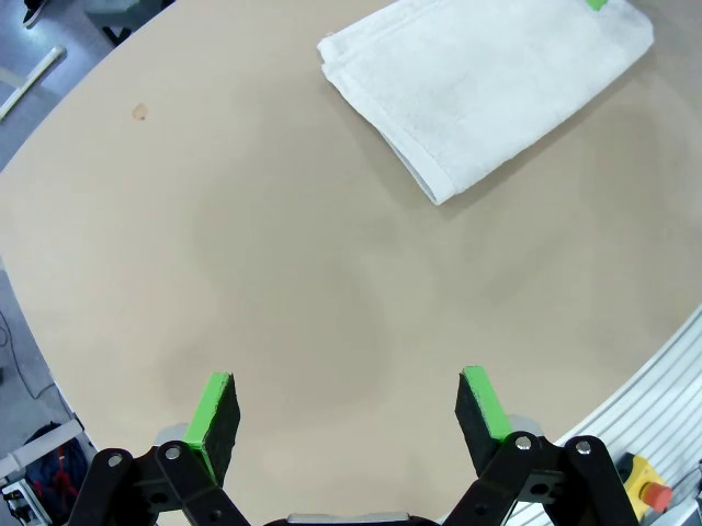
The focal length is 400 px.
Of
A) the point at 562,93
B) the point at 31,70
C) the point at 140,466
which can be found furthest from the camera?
the point at 31,70

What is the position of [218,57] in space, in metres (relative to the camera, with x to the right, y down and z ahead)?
(-0.125, -0.203, 0.330)

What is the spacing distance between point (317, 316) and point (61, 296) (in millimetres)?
276

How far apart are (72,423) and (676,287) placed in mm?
1780

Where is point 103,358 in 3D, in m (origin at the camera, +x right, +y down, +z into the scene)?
(-0.246, 0.089, 0.340)

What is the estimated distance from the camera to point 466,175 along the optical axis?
32.2cm

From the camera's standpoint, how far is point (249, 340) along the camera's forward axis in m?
0.33

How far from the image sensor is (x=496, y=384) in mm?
324

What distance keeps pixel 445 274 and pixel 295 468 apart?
0.22m

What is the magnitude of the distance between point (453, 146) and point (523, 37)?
0.14 m

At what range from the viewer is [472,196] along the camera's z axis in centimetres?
32.3

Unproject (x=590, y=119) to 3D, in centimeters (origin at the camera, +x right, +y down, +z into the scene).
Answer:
(23.2, -14.4, 31.5)

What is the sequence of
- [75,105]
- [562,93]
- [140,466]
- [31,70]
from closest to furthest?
[140,466]
[562,93]
[75,105]
[31,70]

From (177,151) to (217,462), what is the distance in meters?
0.30

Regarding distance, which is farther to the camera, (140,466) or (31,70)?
(31,70)

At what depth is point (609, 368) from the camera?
1.046 ft

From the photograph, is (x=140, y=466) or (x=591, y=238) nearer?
(x=140, y=466)

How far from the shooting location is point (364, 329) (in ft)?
1.08

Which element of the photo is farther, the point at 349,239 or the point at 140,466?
the point at 349,239

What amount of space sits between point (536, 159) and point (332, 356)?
25.0cm

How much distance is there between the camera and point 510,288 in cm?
32.3

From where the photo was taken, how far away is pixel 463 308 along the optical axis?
32.5cm

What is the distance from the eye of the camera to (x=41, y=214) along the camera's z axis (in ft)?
1.12
